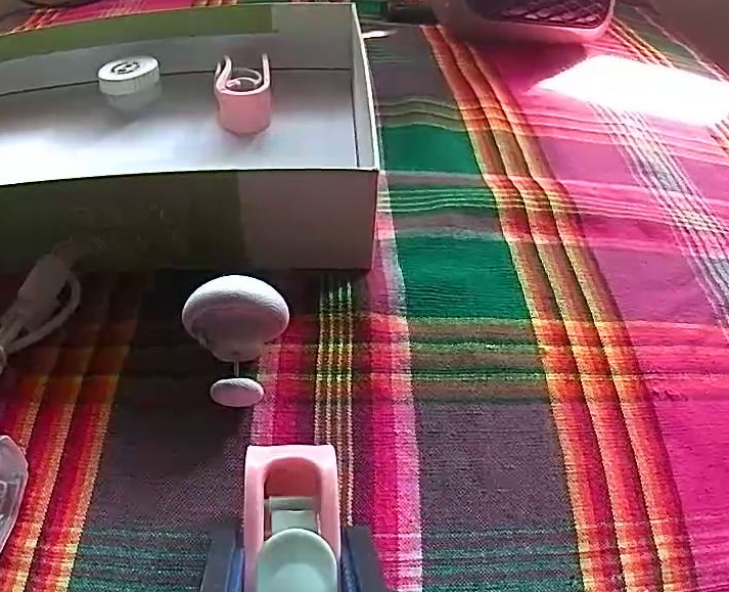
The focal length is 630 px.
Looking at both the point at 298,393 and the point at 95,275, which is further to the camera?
the point at 95,275

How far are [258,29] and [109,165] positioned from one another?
99 millimetres

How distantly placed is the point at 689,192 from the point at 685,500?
0.154 metres

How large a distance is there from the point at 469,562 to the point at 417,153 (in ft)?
0.528

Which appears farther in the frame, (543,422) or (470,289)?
(470,289)

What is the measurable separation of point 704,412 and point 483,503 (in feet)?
0.248

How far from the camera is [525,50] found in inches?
13.53

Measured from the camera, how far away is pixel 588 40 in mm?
349

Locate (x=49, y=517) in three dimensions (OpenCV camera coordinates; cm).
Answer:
(-7.2, 5.0, 12.5)

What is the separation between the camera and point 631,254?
0.679 ft

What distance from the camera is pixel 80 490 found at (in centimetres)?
13.1

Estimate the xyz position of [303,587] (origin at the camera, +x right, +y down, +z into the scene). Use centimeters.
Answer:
(-1.0, 4.9, 9.8)

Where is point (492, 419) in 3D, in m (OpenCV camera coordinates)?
(0.032, 0.030, 0.153)

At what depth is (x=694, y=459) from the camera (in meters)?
0.147

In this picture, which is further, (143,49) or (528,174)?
(143,49)

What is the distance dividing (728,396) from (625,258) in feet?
0.199

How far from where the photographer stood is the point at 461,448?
5.76 inches

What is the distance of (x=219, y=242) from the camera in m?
0.178

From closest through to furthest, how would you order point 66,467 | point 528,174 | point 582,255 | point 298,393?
point 66,467, point 298,393, point 582,255, point 528,174

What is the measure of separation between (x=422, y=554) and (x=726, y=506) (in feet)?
0.273

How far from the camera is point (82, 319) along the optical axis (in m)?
0.169

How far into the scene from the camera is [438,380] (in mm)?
161

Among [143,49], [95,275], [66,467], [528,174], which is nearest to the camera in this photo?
[66,467]
